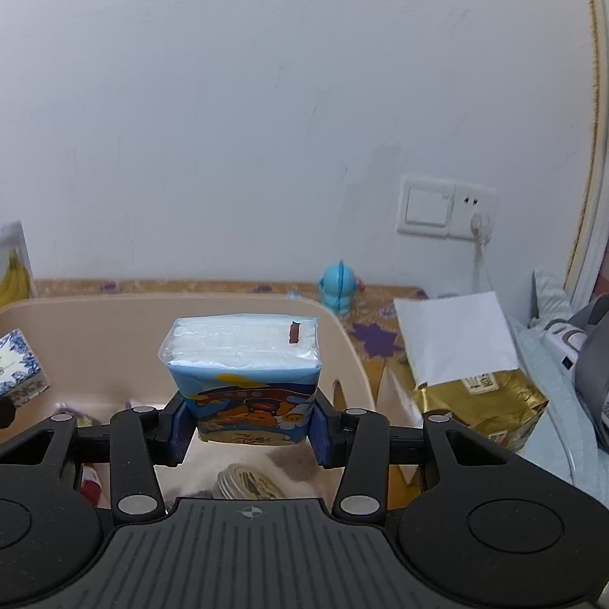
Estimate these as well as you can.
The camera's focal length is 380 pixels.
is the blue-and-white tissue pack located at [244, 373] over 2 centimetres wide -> yes
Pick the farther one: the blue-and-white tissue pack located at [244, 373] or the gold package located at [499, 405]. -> gold package
